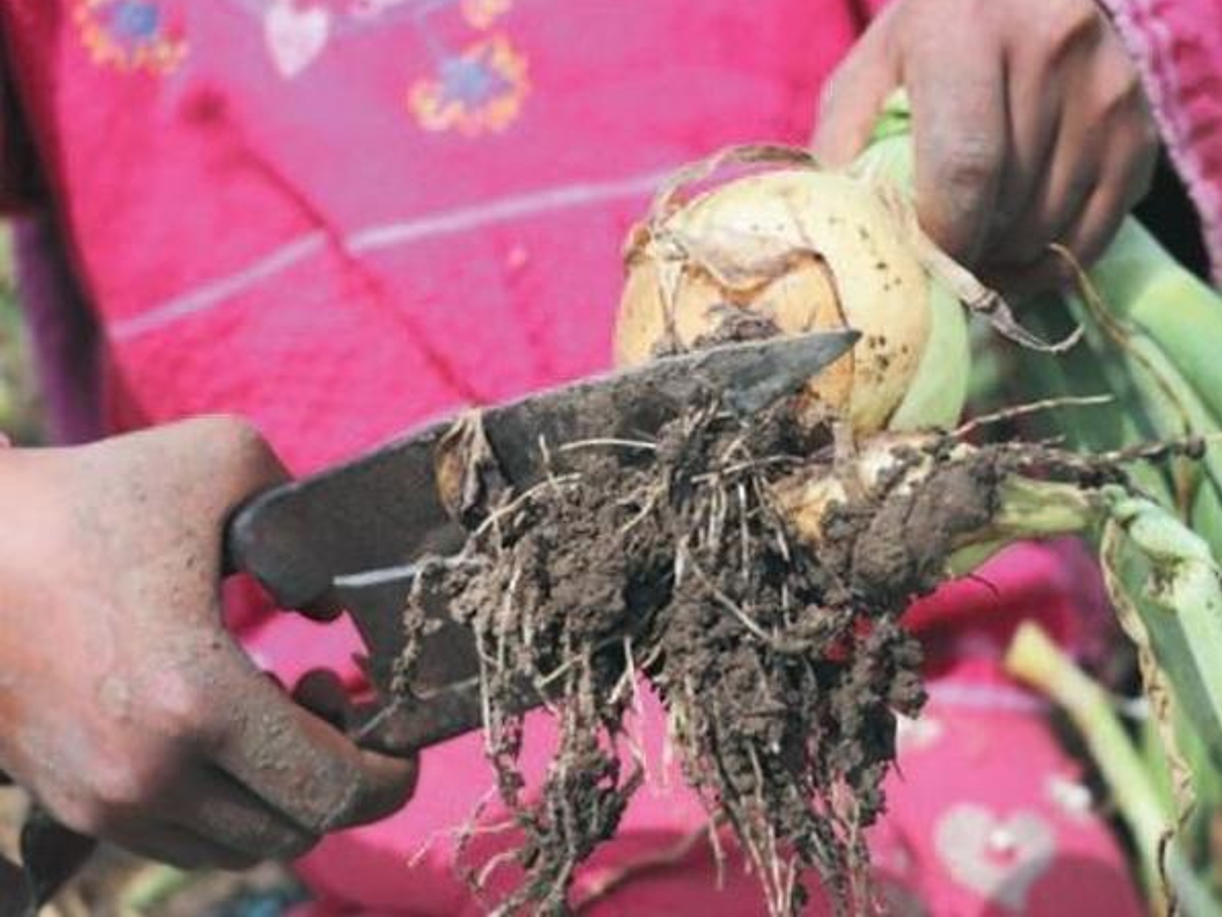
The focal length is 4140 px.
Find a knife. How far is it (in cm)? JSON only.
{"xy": [409, 515], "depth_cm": 92.2}
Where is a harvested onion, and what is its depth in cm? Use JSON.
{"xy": [804, 284], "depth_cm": 91.4}
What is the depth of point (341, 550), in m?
0.93
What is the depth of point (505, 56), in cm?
108.8
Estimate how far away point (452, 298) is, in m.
1.08
